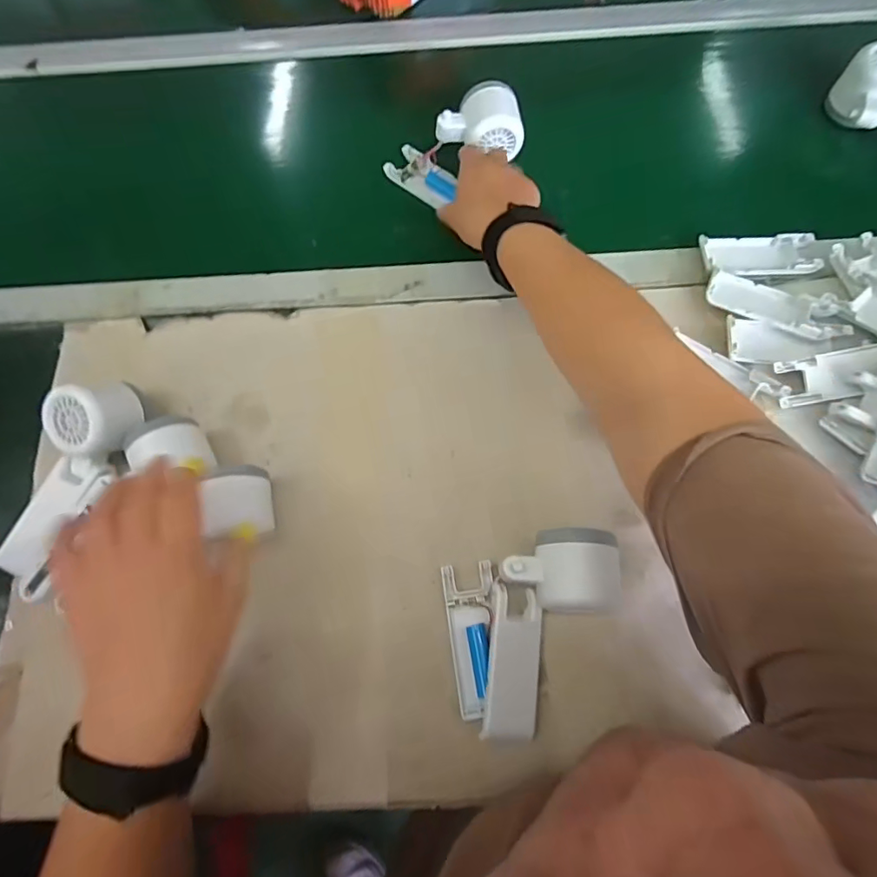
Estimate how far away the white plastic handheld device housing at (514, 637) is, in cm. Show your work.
Opposite edges: (536, 537), (535, 733)
Real span: about 14.2 cm
Apparent span = sqrt((536 - 535)^2 + (733 - 537)^2) = 196 px
Focal length: about 500 px
Depth = focal length * real span / apparent span = 500 * 14.2 / 196 = 36.2 cm
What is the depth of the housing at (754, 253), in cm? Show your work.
Opposite edges: (702, 260), (823, 257)
Real span: about 11.5 cm
Apparent span = sqrt((823 - 702)^2 + (260 - 257)^2) = 121 px
Depth = focal length * real span / apparent span = 500 * 11.5 / 121 = 47.5 cm
